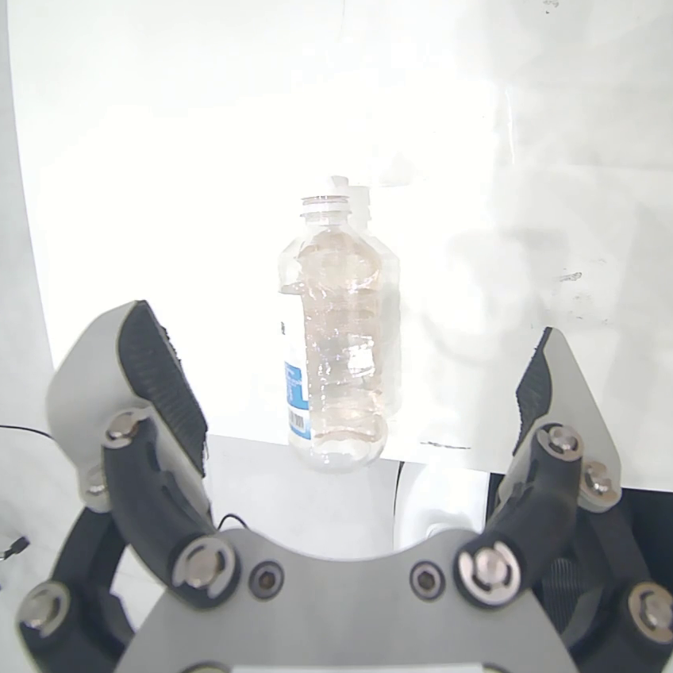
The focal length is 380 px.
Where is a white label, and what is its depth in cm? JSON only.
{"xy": [293, 319], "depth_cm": 22.1}
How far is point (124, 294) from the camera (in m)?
0.311
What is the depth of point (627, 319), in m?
0.237
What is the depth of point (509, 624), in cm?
5.4
